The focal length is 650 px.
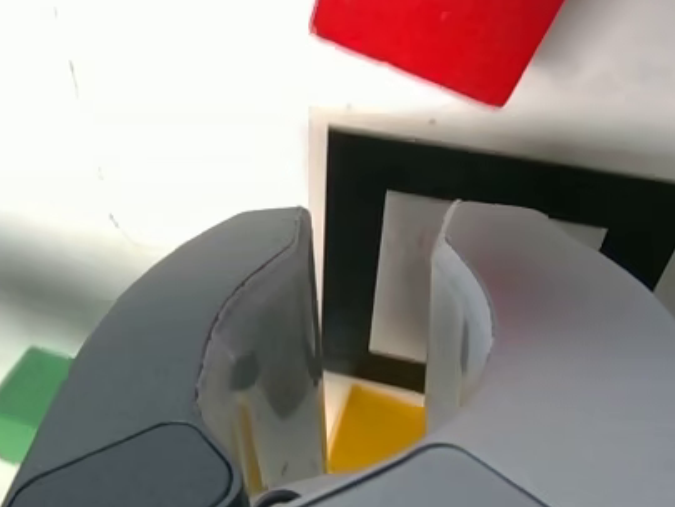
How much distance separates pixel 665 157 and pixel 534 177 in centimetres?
3.1

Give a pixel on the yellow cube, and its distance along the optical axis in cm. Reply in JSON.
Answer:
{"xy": [372, 427], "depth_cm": 24.1}

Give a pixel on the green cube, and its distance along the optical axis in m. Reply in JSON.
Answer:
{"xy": [30, 401], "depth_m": 0.272}

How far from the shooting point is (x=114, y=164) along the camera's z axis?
0.21 m

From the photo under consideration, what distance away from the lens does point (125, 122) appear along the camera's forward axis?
19.8cm

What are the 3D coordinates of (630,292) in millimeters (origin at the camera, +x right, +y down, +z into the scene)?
(37, 5, 84)

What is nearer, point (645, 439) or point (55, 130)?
point (645, 439)

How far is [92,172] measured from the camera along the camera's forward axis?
215 mm

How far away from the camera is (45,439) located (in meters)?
0.07

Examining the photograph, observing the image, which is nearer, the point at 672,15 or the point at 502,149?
the point at 672,15

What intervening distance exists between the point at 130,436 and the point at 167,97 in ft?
0.45

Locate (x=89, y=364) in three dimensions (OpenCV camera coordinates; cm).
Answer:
(-3.3, 1.5, 8.4)

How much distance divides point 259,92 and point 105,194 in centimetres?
7.4

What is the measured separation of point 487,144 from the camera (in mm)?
174

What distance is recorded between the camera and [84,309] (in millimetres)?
265

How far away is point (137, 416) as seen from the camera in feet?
0.25

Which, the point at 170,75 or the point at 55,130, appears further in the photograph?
the point at 55,130

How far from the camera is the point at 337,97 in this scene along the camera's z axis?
176 mm

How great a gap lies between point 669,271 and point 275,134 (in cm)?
11.7
